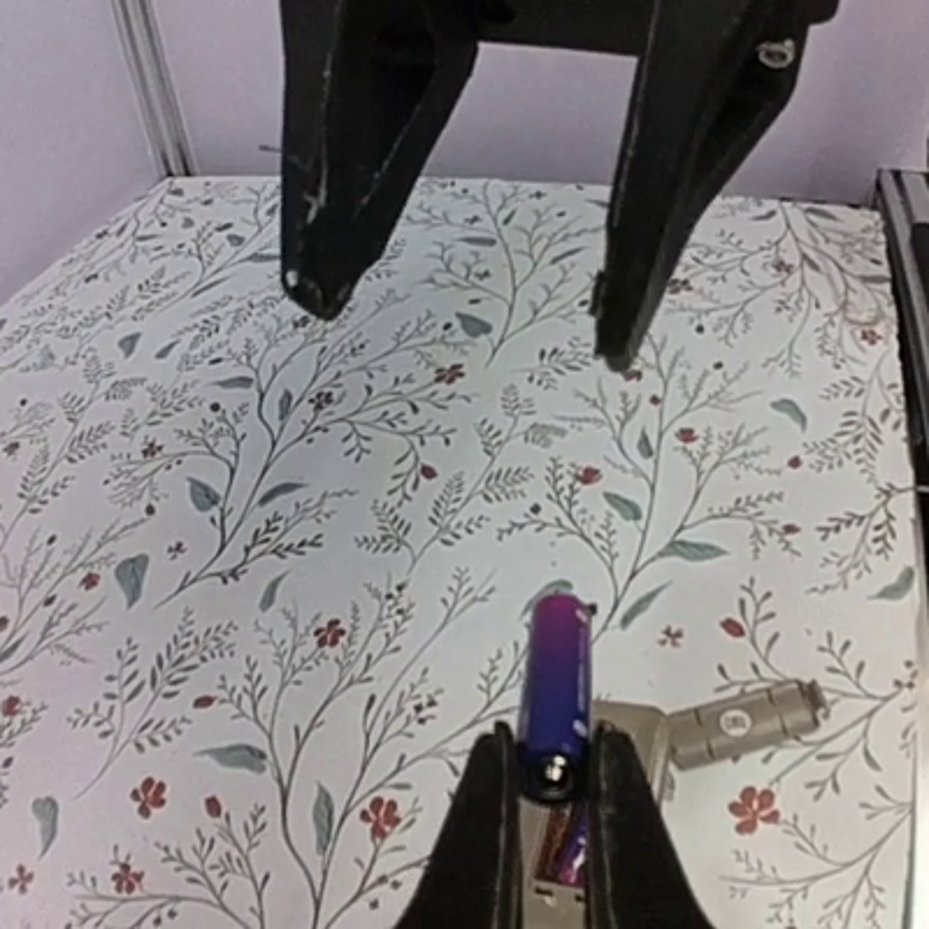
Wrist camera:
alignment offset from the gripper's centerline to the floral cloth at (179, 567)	Left 0.180 meters; down 0.151 meters
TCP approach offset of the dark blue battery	0.012 meters
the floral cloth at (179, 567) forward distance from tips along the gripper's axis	0.207 meters
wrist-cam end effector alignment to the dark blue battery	Right 0.001 meters; up 0.004 meters
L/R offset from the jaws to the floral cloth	Left 0.180 meters
